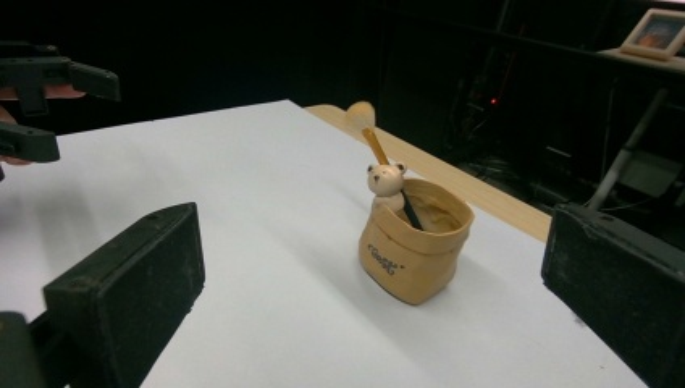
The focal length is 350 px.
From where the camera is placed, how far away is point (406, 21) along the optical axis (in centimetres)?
123.9

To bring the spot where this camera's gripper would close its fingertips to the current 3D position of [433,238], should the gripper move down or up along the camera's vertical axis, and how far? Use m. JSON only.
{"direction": "down", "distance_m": 0.025}

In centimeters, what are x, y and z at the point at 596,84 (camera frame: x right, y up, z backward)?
(111.6, 47.5, -152.4)

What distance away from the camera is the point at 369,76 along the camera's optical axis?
1498 millimetres

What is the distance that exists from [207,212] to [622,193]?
5.932 feet

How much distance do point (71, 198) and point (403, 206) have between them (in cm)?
34.0

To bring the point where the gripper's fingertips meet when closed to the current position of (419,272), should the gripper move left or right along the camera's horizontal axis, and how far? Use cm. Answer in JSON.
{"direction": "right", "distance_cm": 4.9}

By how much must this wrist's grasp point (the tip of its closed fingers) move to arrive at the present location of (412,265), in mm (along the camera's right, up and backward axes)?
(44, -48, -150)

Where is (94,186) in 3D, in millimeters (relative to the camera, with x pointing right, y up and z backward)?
(-270, 7, -381)

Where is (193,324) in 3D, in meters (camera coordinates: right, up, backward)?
(-0.108, -0.095, -0.253)

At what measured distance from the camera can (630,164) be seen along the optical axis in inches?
52.07

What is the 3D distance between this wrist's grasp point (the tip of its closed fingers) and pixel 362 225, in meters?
0.26

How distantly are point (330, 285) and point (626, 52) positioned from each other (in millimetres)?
1166

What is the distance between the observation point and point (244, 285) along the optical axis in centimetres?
28.8

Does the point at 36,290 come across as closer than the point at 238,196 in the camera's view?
Yes

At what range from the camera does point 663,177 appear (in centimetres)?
125.0

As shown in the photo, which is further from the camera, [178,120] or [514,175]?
[514,175]

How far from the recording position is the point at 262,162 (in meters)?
0.46

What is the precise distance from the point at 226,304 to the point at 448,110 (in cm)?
153.0

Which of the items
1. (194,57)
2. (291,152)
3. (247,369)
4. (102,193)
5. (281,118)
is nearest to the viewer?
(247,369)

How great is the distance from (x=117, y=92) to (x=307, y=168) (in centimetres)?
22.1

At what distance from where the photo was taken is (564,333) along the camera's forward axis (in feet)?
0.90

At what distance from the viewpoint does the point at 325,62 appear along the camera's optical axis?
137.2 centimetres

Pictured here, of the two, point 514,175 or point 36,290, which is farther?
point 514,175

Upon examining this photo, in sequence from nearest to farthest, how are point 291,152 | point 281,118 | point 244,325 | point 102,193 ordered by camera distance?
point 244,325, point 102,193, point 291,152, point 281,118

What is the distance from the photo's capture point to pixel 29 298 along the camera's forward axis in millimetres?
259

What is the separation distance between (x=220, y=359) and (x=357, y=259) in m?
0.14
